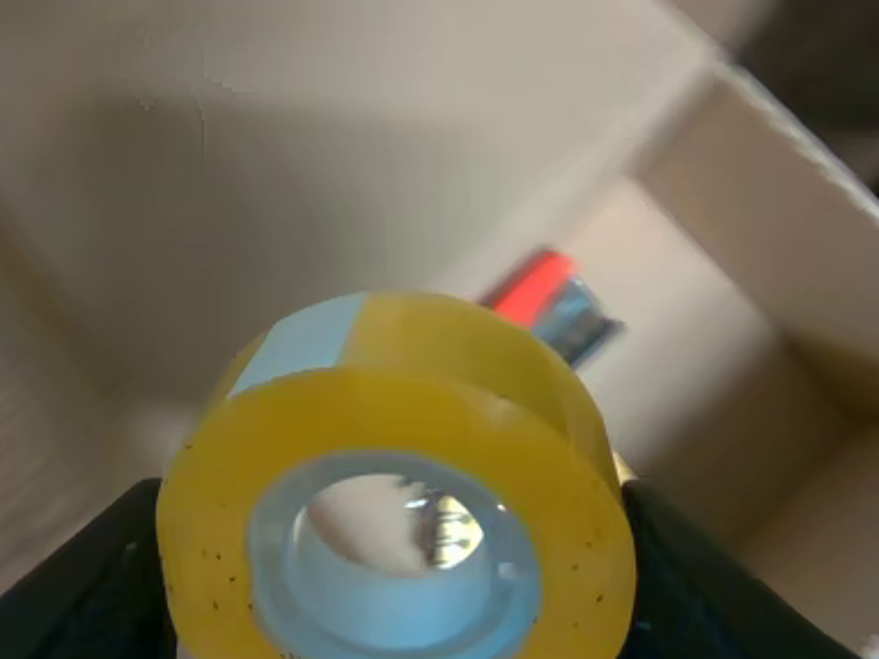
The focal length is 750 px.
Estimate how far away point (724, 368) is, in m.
0.292
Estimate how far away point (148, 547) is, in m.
0.079
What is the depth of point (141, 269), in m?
0.213
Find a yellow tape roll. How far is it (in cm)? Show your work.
Pixel: (395, 382)
Endpoints: (166, 482), (615, 480)
Span in pixels = sqrt((615 - 166)^2 + (482 - 480)^2) = 449 px
Real span: about 4.8 cm
Depth = focal length * real span / span in pixels = 750 * 4.8 / 449 = 8.0 cm
